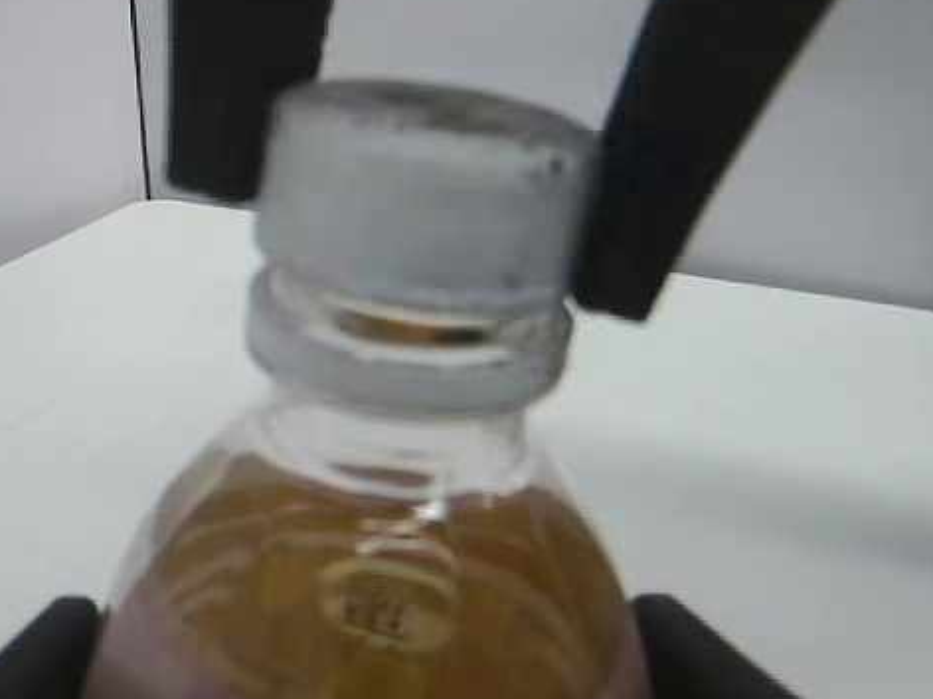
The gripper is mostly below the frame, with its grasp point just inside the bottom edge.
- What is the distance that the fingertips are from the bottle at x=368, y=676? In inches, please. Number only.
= 1.1
